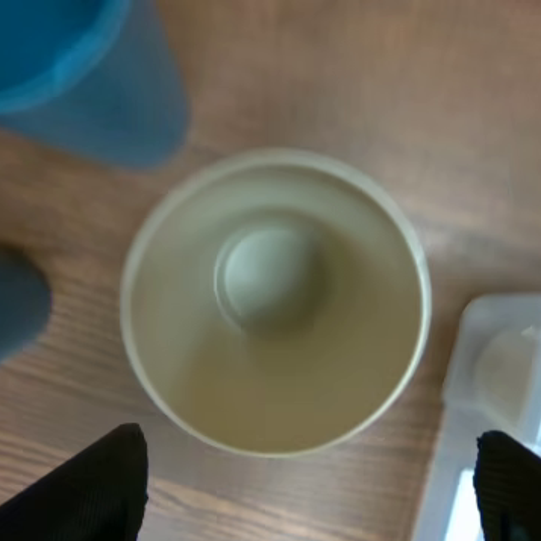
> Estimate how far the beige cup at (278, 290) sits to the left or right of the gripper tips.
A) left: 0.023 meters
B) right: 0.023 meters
A
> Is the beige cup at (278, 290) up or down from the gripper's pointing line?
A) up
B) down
B
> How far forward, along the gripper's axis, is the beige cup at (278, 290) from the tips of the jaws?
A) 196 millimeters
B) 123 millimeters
A
